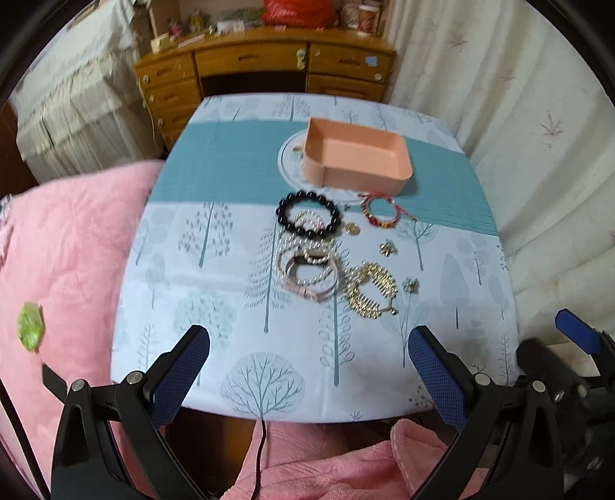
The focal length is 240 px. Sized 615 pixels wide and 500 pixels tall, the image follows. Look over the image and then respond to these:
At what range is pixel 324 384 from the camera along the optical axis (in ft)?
0.82

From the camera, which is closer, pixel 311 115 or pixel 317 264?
pixel 317 264

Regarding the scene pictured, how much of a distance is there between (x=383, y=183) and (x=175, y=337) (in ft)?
1.21

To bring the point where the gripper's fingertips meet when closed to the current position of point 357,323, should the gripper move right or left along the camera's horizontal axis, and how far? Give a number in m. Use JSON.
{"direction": "right", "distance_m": 0.064}

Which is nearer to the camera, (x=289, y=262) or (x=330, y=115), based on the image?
(x=289, y=262)

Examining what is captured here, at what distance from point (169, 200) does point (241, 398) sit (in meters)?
0.33

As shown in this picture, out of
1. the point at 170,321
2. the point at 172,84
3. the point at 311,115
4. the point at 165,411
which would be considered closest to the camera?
the point at 165,411

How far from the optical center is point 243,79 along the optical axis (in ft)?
2.64

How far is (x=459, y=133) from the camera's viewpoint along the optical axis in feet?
1.50

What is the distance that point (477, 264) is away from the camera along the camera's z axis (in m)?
0.33

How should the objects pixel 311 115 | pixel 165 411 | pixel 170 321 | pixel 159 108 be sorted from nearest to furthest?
pixel 165 411, pixel 170 321, pixel 311 115, pixel 159 108

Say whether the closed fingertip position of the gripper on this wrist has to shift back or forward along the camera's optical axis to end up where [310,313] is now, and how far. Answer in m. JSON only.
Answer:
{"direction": "forward", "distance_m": 0.155}

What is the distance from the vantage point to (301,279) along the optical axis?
30.2 cm

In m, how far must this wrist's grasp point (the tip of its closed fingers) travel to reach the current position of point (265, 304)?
0.17

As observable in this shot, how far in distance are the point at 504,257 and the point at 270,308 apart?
1.437ft

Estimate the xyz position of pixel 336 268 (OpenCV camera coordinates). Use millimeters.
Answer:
(39, 10, 306)

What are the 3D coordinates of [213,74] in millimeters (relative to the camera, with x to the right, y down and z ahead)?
(-411, -825, 746)

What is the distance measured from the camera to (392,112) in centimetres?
48.7

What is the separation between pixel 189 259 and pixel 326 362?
0.751 ft

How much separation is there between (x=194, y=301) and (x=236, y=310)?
6.0 cm

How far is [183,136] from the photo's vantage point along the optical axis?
414mm

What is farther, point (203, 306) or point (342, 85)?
point (342, 85)

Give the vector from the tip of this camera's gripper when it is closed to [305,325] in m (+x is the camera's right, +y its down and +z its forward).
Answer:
(0.000, 0.043, 0.149)

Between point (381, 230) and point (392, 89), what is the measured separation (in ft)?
2.71

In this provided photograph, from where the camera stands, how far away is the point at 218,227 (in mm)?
327

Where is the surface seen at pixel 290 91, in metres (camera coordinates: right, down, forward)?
(-0.071, -0.768, 0.873)

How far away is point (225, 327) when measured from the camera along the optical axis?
0.893 ft
